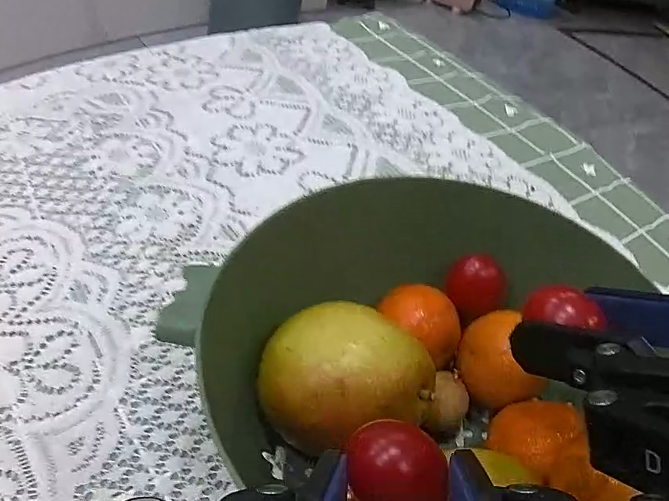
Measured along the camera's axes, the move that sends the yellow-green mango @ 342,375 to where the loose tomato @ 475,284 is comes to 0.055 metres to the right, 0.037 metres up and 0.060 metres forward.
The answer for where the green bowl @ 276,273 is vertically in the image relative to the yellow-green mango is up.
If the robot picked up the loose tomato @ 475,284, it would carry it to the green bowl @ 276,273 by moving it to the left in the frame.
